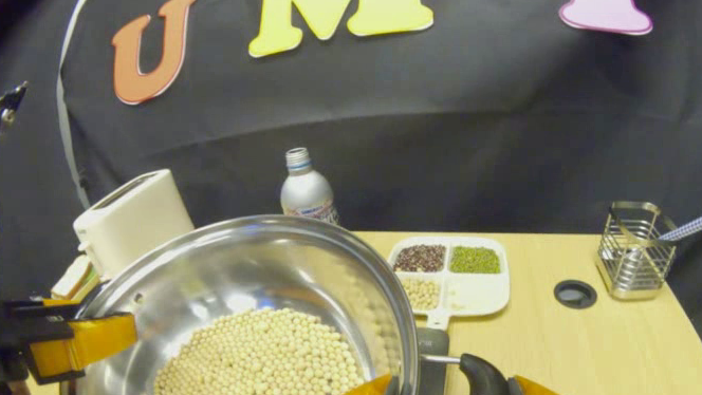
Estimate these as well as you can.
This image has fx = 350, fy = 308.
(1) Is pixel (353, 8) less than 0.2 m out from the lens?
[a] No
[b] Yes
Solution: [a]
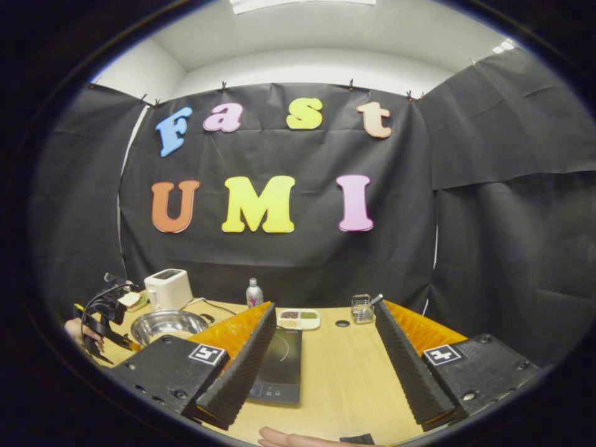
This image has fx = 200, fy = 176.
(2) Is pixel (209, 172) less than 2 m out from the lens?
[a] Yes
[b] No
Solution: [a]
